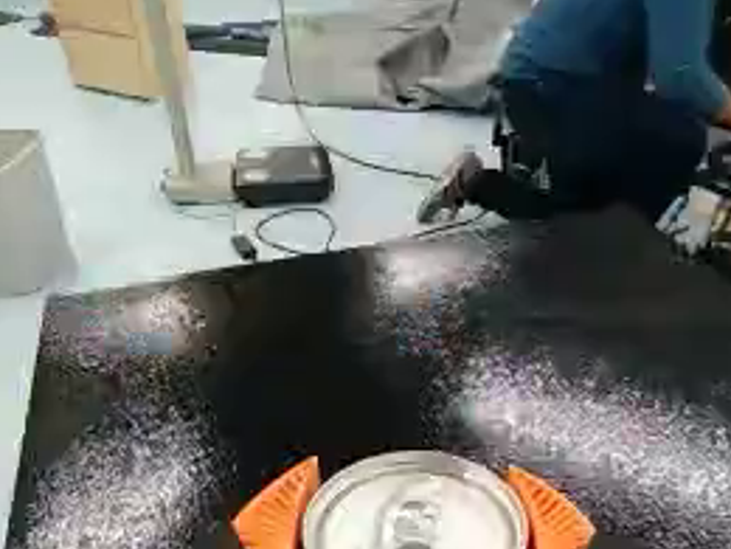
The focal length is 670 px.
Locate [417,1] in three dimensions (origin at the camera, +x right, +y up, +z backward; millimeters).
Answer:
(355, 1781, -4782)

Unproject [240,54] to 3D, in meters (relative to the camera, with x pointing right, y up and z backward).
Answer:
(-0.712, 1.229, -4.165)

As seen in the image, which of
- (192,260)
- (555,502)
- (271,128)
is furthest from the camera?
(271,128)

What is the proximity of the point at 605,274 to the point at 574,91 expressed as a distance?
1382 millimetres

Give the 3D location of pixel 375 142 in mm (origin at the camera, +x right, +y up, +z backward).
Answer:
(43, 541, -2957)

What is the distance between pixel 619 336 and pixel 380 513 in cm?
31.4

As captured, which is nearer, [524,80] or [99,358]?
[99,358]

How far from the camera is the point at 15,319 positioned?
194.2 cm

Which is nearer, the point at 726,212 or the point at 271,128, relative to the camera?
the point at 726,212

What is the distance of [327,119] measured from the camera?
320.4 centimetres

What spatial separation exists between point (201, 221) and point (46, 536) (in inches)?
84.79

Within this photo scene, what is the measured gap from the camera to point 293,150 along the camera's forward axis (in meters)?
2.73

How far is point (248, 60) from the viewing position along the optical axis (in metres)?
4.06

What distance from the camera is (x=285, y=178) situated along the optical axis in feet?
8.26

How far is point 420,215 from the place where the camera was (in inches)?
92.63

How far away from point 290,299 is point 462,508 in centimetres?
34.3

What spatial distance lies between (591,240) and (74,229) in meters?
2.19

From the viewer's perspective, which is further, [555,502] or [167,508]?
[167,508]

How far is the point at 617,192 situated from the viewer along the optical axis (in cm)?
180.2

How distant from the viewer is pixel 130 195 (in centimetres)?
261.5

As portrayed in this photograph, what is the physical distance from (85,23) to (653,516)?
11.976ft

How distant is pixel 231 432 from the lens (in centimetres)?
38.3

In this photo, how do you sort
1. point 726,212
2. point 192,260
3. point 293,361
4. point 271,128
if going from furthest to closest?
1. point 271,128
2. point 192,260
3. point 726,212
4. point 293,361
